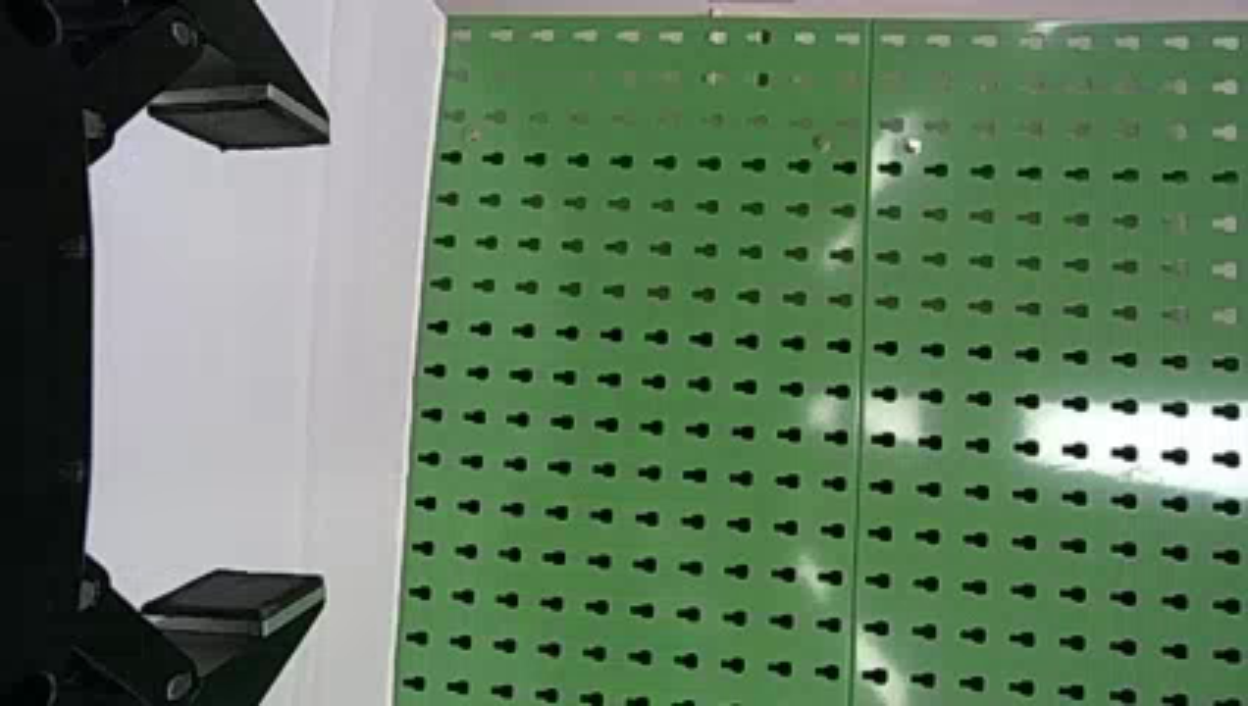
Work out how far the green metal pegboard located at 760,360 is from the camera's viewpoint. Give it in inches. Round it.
28
